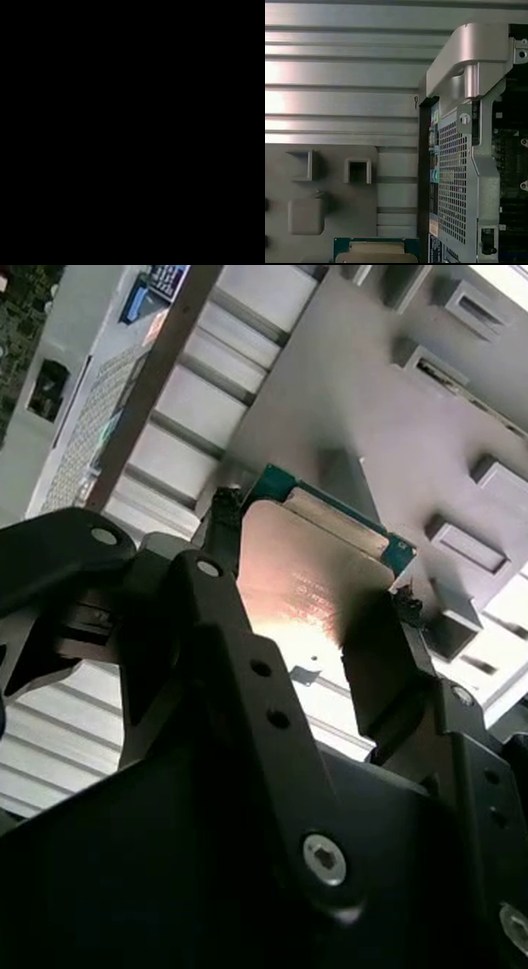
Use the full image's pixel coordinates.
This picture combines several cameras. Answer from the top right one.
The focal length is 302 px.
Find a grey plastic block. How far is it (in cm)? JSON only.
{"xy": [292, 220], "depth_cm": 25.0}
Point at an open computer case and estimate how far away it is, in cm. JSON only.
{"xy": [470, 156], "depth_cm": 24.4}
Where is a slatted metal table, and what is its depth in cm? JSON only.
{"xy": [300, 73], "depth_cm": 40.2}
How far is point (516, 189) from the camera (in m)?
0.38
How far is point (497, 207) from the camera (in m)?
0.23
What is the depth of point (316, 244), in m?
0.39
